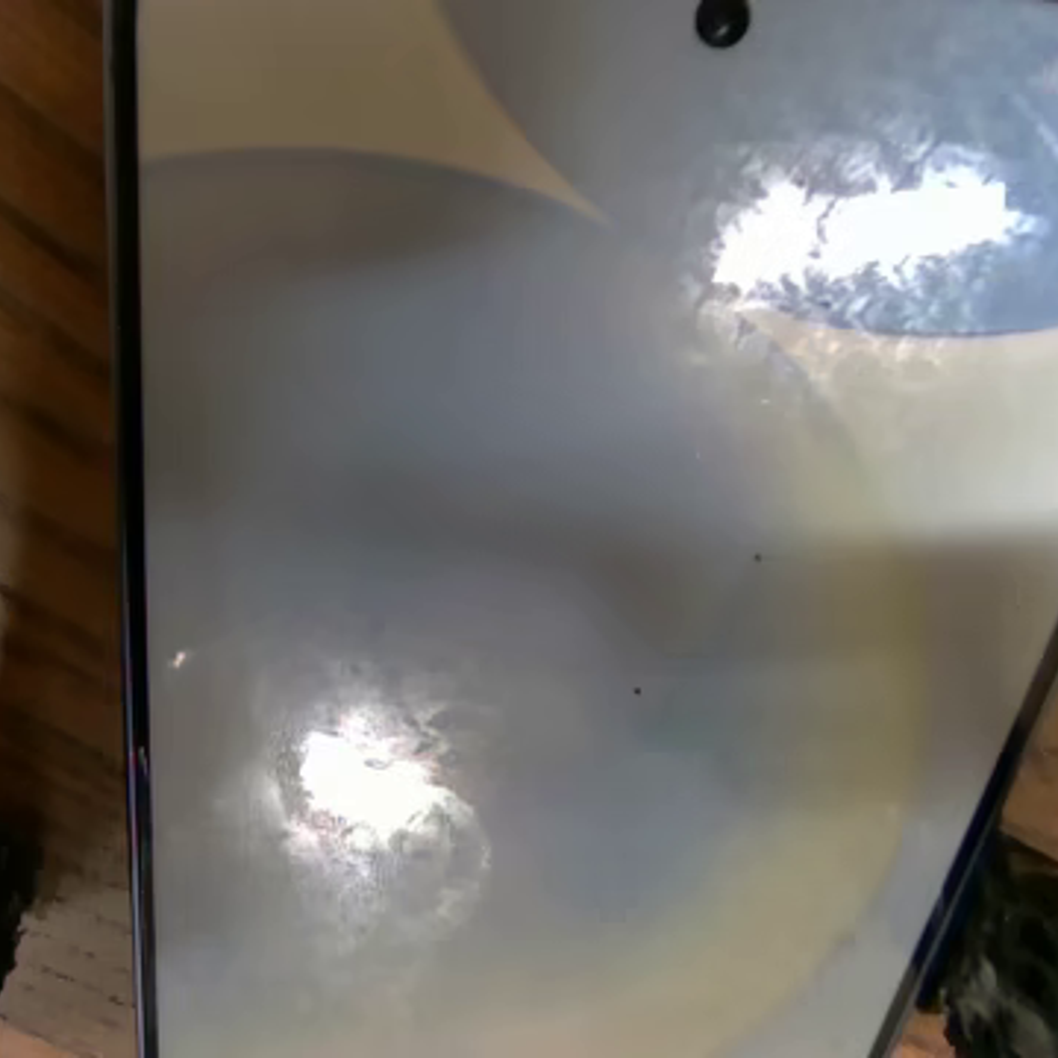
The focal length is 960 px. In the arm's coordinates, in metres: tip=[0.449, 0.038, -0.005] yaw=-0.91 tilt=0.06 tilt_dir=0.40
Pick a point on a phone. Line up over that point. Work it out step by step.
Phone: pixel (665, 310)
Spot straight below the gripper: (471, 868)
Error right in the picture ≈ 0.014 m
Error up in the picture ≈ 0.055 m
Picture right, in the arm's axes = (cos(yaw), sin(yaw)) = (cos(-0.91), sin(-0.91)) = (0.614, -0.790)
Picture up, in the arm's axes = (-sin(yaw), cos(yaw)) = (0.790, 0.614)
Move = error right * picture right + error up * picture up = 0.014 * (0.614, -0.790) + 0.055 * (0.790, 0.614) = (0.052, 0.023) m
New position = tip + move = (0.449, 0.038) + (0.052, 0.023) = (0.501, 0.061) m
Length of the move = sqrt(0.052^2 + 0.023^2) = 0.057 m
Lined up before the move (within 0.02 m)? 0.057 >= 0.02, so no
